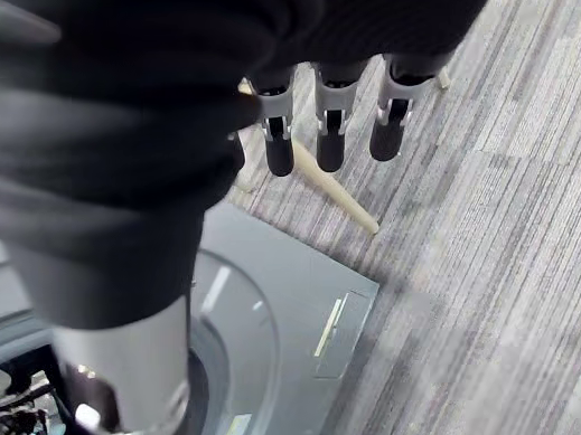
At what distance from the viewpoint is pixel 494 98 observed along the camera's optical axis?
2.350 ft

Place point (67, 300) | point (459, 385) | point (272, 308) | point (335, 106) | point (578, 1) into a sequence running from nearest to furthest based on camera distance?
point (67, 300), point (335, 106), point (272, 308), point (459, 385), point (578, 1)

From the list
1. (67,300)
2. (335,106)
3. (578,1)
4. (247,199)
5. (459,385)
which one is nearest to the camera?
(67,300)

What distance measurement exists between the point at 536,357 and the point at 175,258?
0.616 meters

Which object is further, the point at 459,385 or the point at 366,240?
the point at 366,240

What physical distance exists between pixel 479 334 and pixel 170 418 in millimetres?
593

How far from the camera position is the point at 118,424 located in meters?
0.079

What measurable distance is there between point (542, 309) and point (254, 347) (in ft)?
1.411

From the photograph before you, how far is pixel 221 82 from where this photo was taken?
0.056 m

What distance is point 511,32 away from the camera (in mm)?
757

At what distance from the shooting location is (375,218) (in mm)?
745

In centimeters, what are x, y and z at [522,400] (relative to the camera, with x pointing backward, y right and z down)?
(-50.8, 32.0, 25.5)

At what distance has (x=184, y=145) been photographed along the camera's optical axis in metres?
0.056

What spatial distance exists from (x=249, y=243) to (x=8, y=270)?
0.686ft

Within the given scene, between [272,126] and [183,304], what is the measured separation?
0.344 feet

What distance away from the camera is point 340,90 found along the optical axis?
0.145 m

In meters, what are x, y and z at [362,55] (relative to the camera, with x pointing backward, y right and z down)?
(-0.089, 0.018, -0.040)

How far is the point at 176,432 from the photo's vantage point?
0.090 m

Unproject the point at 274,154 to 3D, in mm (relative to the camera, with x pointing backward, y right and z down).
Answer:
(-179, -8, -32)

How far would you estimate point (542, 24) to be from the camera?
0.727m

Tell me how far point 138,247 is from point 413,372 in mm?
627

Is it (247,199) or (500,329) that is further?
(247,199)

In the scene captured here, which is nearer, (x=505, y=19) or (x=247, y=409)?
(x=247, y=409)
